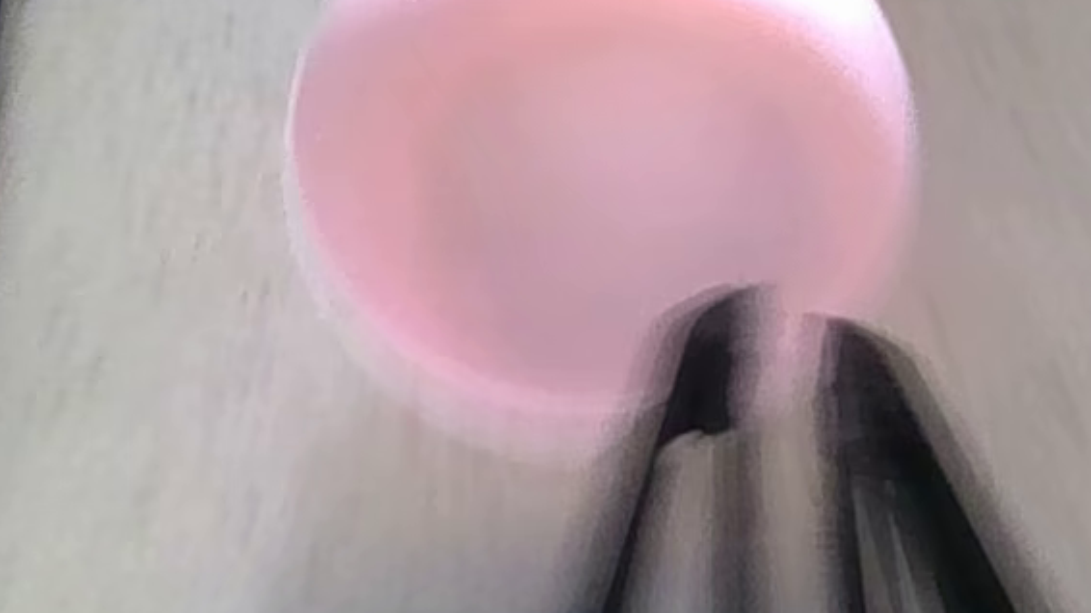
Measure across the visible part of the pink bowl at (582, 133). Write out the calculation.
True span: about 13.0 cm
Edge pixels: (294, 201), (900, 60)
Span in pixels = sqrt((900 - 294)^2 + (201 - 60)^2) = 622 px
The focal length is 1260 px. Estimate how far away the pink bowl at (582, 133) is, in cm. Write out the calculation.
Distance from the camera = focal length * true span / span in pixels = 1260 * 13.0 / 622 = 26.3 cm
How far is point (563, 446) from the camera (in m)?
0.269
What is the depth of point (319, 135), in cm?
25.7
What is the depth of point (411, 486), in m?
0.265
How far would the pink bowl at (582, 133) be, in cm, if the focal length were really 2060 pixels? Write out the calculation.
Distance from the camera = focal length * true span / span in pixels = 2060 * 13.0 / 622 = 43.1 cm
